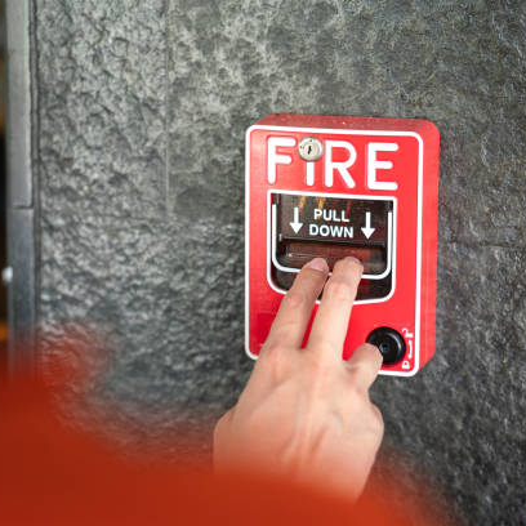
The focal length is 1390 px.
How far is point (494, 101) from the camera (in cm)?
67.2
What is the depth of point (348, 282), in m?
0.645
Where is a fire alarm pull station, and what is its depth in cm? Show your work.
Location: (342, 221)
Opposite edges: (301, 115), (406, 375)
Size in pixels = √((406 − 301)² + (375 − 115)²) = 280 px
Real size ≈ 13.6 cm
Depth = focal length × real size ÷ size in pixels = 1390 × 13.6 ÷ 280 = 67.5 cm
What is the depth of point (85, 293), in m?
0.776
